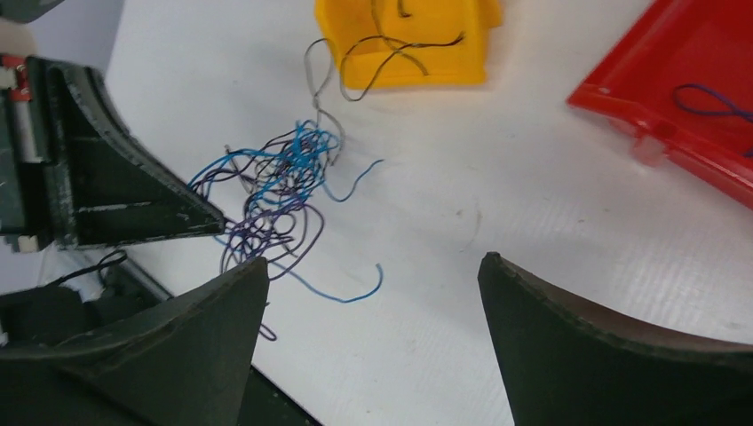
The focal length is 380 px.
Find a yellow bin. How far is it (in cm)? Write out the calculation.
Location: (355, 61)
Edges: (327, 45), (487, 45)
Size in the image = 487 − 327 = 160 px
Actual size ≈ 12.1 cm
Distance = focal length × actual size ÷ size in the image = 380 × 12.1 ÷ 160 = 28.7 cm
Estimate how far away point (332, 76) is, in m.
0.373
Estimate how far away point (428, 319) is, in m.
0.314
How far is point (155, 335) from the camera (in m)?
0.075
